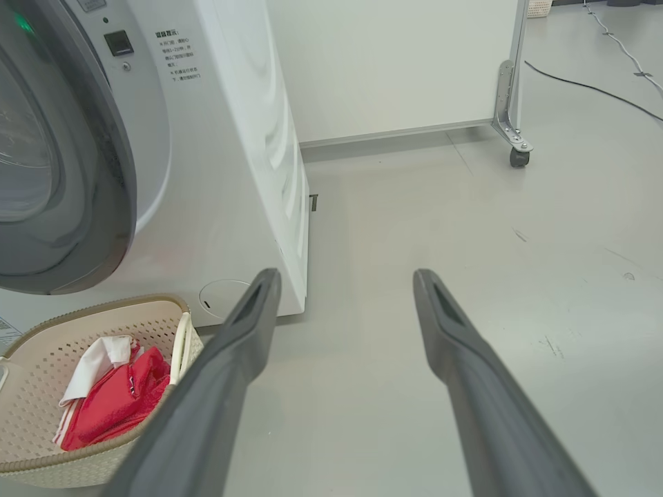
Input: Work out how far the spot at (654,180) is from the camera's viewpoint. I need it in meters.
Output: 0.793 m
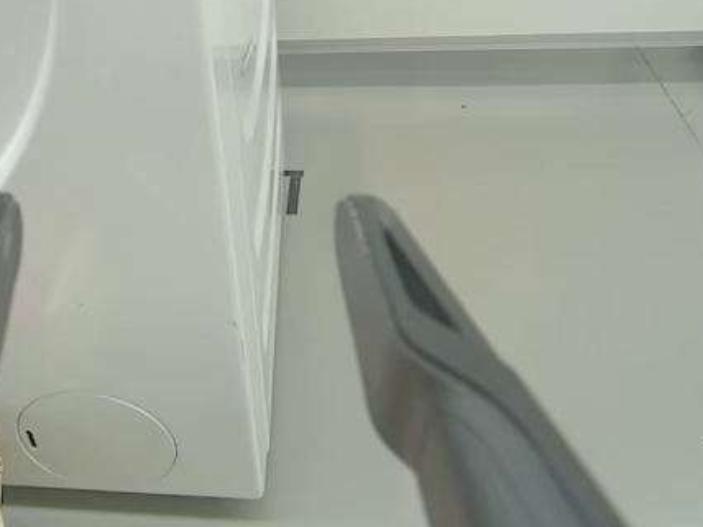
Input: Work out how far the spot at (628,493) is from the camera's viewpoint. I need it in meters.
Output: 0.638 m
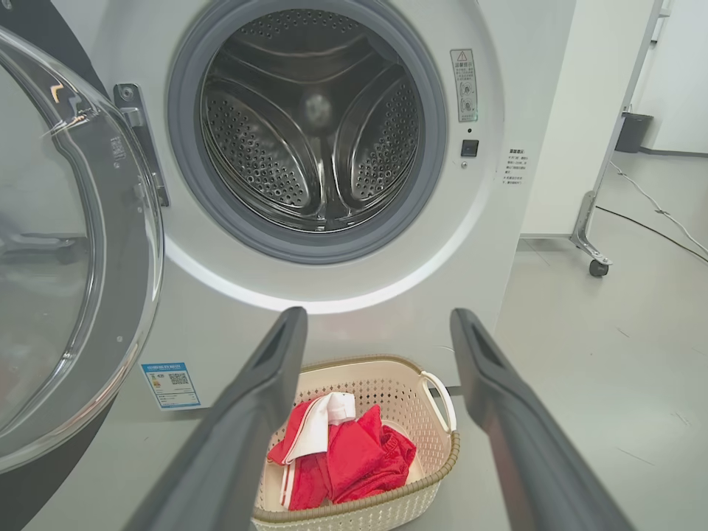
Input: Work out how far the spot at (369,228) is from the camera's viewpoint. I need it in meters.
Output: 0.504 m
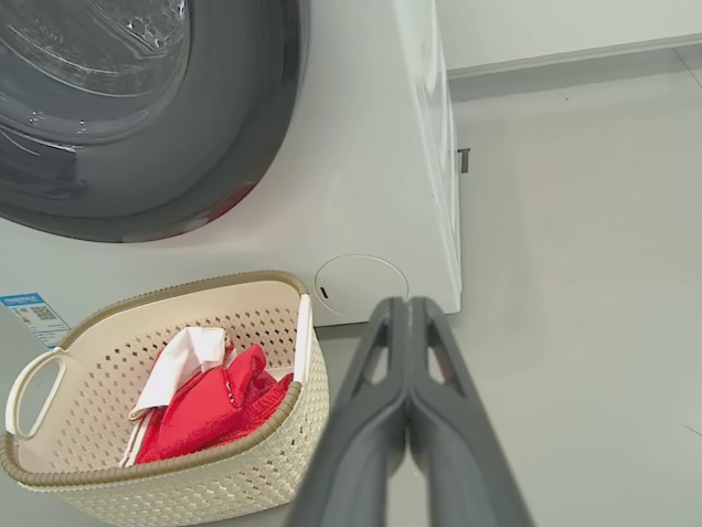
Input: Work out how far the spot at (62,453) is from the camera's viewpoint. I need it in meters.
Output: 0.535 m
